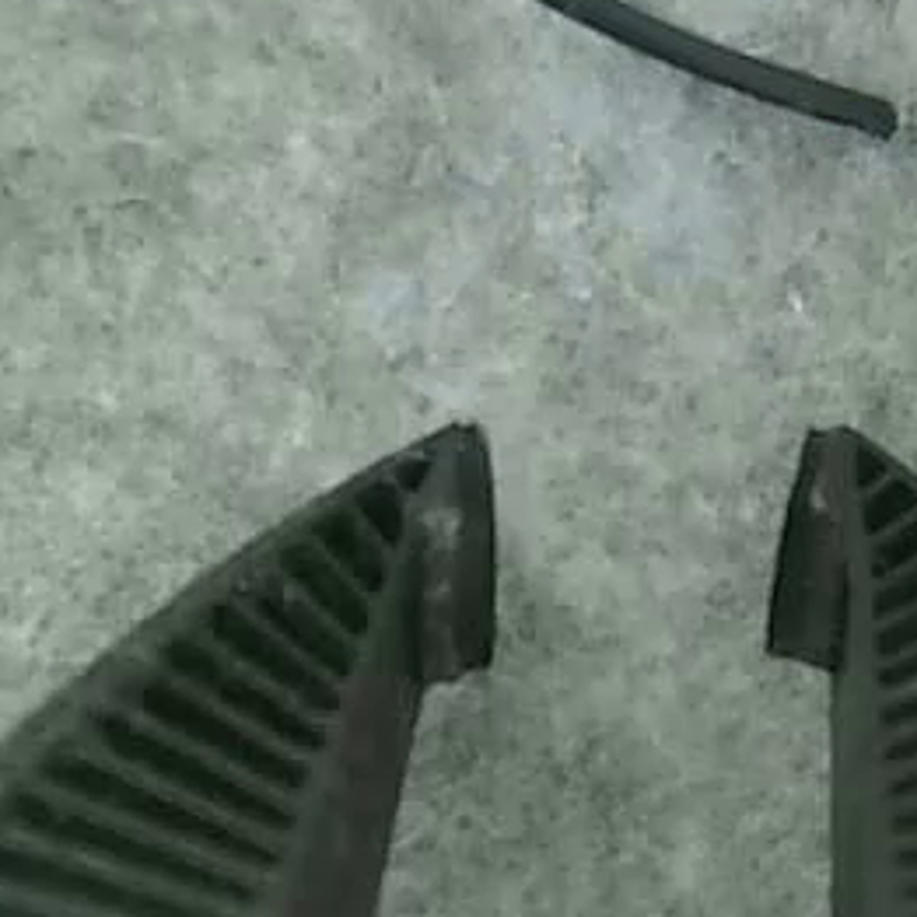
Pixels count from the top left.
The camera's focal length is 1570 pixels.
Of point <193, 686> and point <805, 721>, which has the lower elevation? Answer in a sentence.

The one that's lower is point <805, 721>.

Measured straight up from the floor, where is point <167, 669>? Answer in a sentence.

Relative to the floor, the height of point <167, 669> is 3.0 cm.

